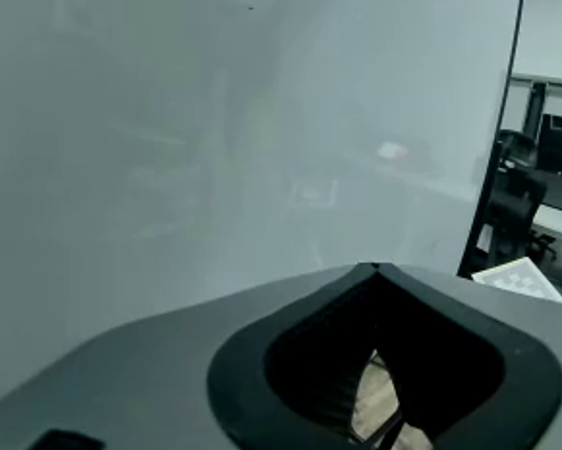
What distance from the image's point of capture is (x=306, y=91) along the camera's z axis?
0.161 meters

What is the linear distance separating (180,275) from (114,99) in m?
0.096

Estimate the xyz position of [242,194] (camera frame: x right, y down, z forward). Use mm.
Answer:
(-22, -17, 170)

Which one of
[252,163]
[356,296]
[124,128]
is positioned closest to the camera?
[356,296]

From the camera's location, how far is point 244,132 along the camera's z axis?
0.500 feet

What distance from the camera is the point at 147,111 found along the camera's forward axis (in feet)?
0.401

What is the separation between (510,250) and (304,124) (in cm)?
169.1

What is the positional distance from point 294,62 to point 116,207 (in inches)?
4.56

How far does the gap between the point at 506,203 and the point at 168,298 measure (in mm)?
1629

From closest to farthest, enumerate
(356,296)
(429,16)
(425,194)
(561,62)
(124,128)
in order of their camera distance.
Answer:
(356,296) → (124,128) → (429,16) → (425,194) → (561,62)

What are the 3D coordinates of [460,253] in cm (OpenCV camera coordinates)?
(34.7, 7.9, 53.1)

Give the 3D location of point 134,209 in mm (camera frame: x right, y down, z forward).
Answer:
(-68, -4, 141)

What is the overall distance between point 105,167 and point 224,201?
0.062 metres

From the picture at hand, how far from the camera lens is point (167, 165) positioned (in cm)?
13.9

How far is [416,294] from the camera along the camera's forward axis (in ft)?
0.281

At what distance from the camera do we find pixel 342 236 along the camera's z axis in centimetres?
24.5

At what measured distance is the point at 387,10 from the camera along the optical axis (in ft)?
0.533

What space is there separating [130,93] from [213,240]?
0.087 meters

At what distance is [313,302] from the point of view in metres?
0.090

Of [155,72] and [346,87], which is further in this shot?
[346,87]

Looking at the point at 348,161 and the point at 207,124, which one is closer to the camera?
the point at 207,124

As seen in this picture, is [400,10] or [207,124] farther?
[400,10]

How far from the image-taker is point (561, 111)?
4.774ft
